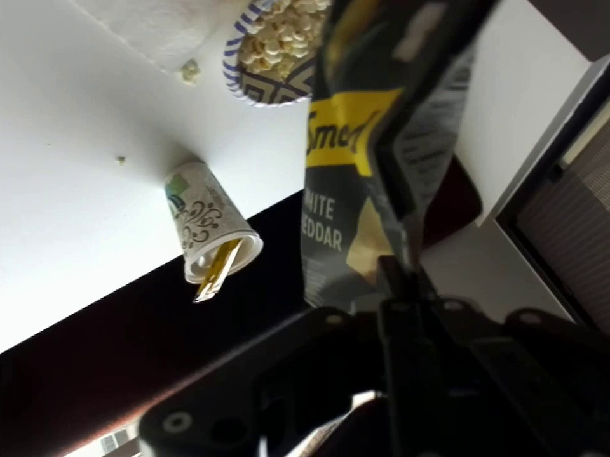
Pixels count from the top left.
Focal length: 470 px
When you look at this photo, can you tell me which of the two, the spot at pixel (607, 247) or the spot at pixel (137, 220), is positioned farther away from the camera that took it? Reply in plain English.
Of the spot at pixel (607, 247) and the spot at pixel (137, 220), the one farther from the camera is the spot at pixel (607, 247).

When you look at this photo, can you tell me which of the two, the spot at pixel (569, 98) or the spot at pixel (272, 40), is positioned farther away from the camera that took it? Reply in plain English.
Of the spot at pixel (569, 98) and the spot at pixel (272, 40), the one farther from the camera is the spot at pixel (569, 98).

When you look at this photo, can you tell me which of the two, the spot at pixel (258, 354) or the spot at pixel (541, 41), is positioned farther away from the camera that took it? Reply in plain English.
Of the spot at pixel (258, 354) and the spot at pixel (541, 41), the one farther from the camera is the spot at pixel (541, 41).

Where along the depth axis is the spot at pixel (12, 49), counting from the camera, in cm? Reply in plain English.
The spot at pixel (12, 49) lies at roughly 33.7 cm from the camera.

